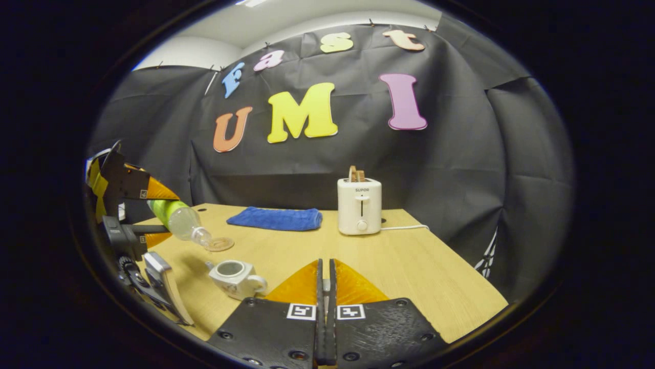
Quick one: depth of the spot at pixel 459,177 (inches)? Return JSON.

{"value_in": 19.7}

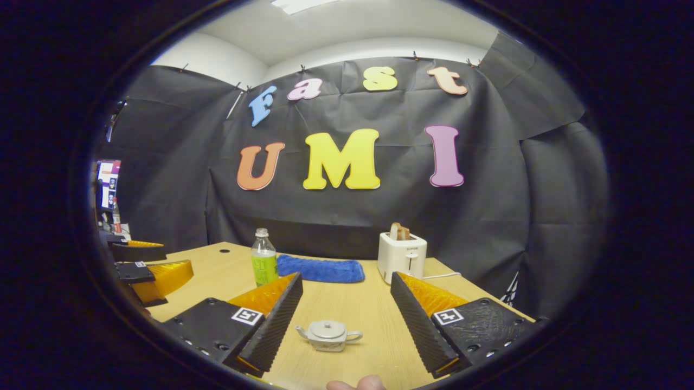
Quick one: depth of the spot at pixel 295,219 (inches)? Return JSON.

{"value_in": 30.2}

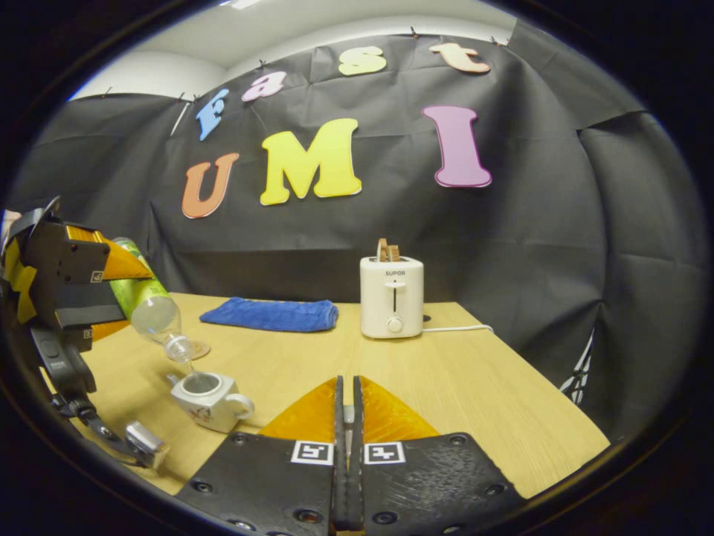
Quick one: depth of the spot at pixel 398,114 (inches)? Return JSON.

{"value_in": 23.4}

